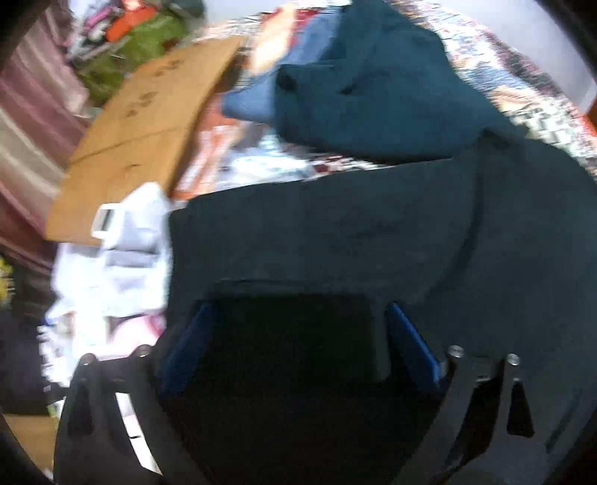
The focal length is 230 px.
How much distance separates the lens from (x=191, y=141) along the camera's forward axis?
265mm

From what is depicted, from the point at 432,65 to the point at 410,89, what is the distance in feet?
0.33

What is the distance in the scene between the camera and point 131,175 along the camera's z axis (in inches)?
8.74

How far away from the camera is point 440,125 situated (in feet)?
0.51

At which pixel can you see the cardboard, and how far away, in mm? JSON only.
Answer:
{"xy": [149, 122], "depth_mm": 255}

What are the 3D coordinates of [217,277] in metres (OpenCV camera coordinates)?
(-0.037, 0.017, 0.099)

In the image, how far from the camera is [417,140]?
0.15 metres

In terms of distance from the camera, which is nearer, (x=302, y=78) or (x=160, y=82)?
(x=302, y=78)

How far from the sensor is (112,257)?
15.6 cm

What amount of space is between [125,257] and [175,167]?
0.12 m

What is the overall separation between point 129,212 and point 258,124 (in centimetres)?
17.3

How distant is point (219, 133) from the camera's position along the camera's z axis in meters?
0.28

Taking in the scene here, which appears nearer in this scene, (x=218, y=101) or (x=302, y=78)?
(x=302, y=78)

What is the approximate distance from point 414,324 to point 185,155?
0.30 meters

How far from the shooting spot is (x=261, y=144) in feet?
0.63

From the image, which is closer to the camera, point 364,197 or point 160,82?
point 364,197

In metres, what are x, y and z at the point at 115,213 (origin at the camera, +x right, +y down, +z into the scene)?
(-0.201, -0.030, 0.190)

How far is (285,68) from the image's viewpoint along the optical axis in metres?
0.16
